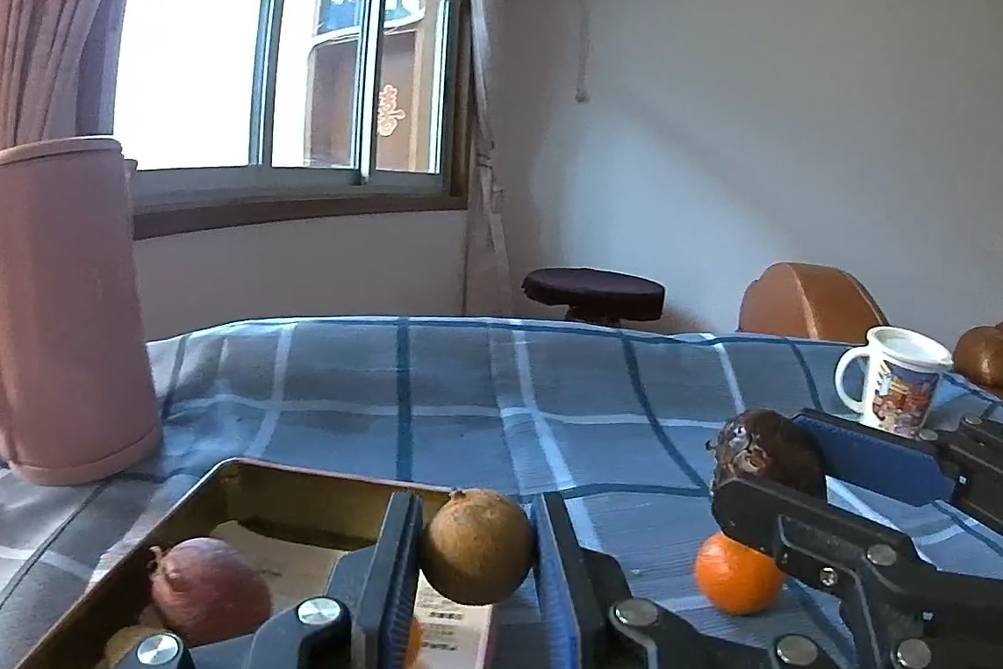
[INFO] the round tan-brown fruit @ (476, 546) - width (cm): 2.2
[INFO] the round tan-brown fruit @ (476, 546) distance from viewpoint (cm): 10.1
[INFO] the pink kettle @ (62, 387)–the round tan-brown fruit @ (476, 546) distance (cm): 32.1
